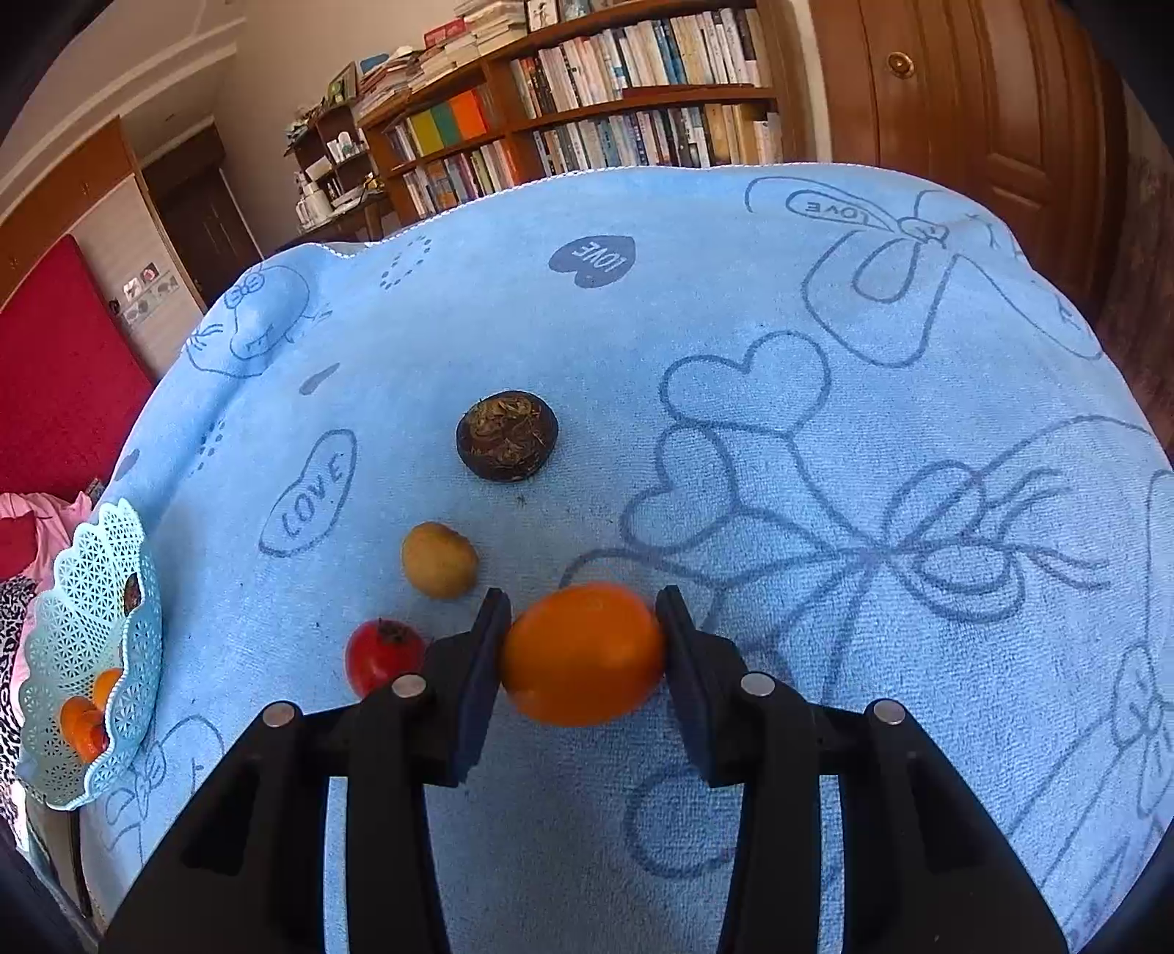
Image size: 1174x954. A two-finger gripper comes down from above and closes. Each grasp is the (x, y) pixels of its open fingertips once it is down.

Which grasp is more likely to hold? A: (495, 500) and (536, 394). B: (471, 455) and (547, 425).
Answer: A

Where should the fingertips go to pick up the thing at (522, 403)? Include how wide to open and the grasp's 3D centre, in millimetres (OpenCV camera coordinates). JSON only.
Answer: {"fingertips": [[444, 481], [577, 406]], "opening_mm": 63, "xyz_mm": [-30, -17, 182]}

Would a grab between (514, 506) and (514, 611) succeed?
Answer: No

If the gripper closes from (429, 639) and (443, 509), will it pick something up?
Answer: Yes

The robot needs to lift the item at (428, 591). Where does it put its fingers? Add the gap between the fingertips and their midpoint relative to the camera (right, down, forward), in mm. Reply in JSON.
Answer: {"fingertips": [[404, 616], [490, 522]], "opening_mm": 47, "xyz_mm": [-48, 30, 153]}

